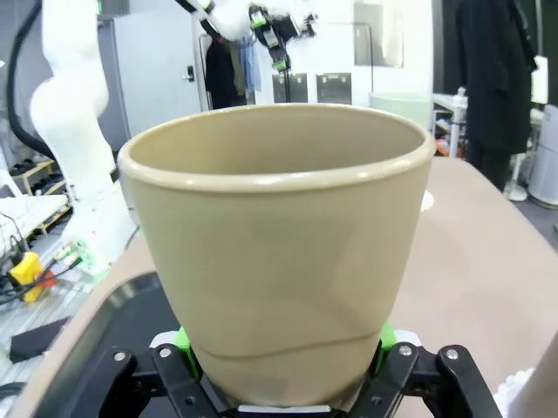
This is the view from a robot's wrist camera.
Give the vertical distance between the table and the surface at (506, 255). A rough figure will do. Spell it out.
zero millimetres

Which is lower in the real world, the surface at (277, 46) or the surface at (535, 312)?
the surface at (535, 312)

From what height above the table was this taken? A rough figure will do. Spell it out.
two hundred fifteen millimetres

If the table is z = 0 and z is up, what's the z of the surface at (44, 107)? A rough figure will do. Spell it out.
two hundred one millimetres

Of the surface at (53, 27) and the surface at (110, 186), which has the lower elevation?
the surface at (110, 186)

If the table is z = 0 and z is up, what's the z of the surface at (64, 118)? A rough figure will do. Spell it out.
one hundred seventy-two millimetres

